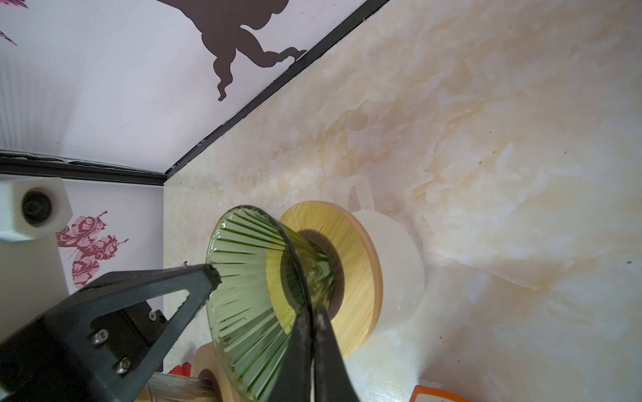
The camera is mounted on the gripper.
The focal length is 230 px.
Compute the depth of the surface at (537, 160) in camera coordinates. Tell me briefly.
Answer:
Roughly 157 mm.
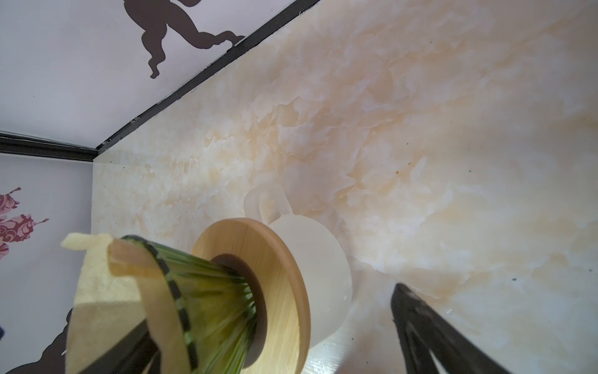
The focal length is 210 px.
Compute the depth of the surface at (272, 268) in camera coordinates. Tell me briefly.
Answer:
Roughly 113 mm.
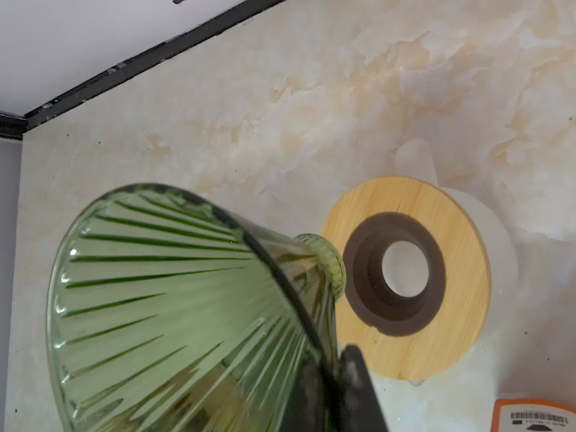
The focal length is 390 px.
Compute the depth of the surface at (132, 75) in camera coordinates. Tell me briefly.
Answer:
Roughly 553 mm.
